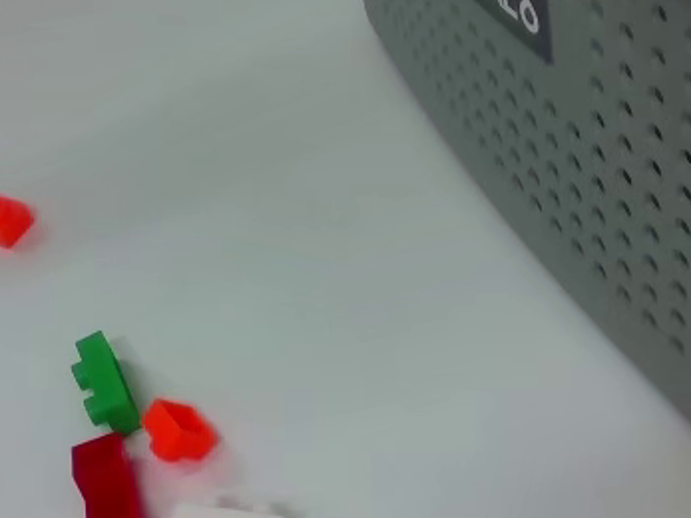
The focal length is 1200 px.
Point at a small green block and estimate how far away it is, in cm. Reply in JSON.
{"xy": [98, 373], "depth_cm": 36.7}
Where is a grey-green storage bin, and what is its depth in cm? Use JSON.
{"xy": [634, 64], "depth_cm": 24.6}
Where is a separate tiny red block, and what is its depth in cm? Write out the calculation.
Pixel: (178, 431)
Edges: (149, 406), (202, 459)
Apparent size = sqrt((202 - 149)^2 + (459 - 406)^2) = 75 px
Real size: about 2.2 cm
Distance = focal length * real size / apparent size = 1200 * 2.2 / 75 = 35.2 cm
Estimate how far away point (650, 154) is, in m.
0.258
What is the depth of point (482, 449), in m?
0.328
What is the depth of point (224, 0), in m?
0.503
